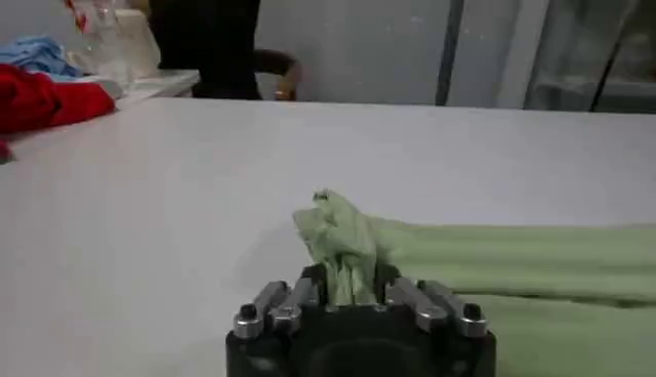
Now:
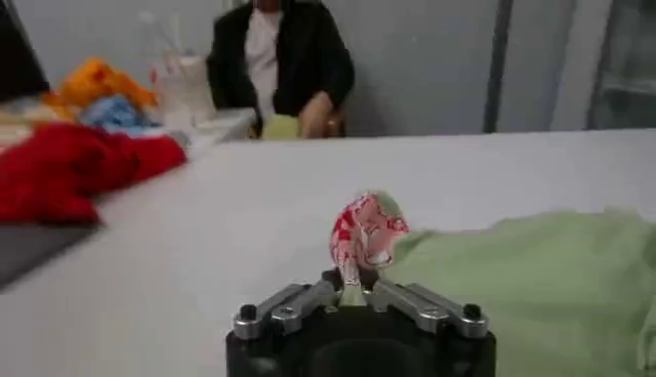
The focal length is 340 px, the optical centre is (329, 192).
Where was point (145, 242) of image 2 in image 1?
[55, 176]
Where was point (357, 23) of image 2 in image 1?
out of view
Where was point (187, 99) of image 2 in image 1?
[122, 51]
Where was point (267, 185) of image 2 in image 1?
[190, 136]
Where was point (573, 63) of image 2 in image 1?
[515, 57]
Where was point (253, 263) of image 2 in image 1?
[158, 197]
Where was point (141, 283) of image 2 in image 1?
[44, 208]
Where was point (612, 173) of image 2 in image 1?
[497, 144]
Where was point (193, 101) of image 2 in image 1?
[130, 54]
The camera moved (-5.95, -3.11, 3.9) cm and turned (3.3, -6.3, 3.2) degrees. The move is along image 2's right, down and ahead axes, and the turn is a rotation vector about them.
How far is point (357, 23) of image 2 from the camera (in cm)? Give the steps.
Match in image 1: out of view, so can't triangulate
Depth ~ 162.8 cm
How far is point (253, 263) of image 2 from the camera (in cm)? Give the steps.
Match in image 1: (158, 197)
Lens distortion: small
Corrected for the turn = (158, 197) rotated by (-3.3, 6.3, -3.2) degrees = (203, 224)
Parallax in x = 203 - 253 = -50 px
Pixels from centre = 203 - 329 = -126 px
Depth = (focal length * move right - pixels from centre * move ahead) / parallax = (340 * (-5.95) - (-126) * 3.9) / (-50) = (-2023 - (-491.4)) / (-50) = -1531.6 / (-50) = 30.6 cm
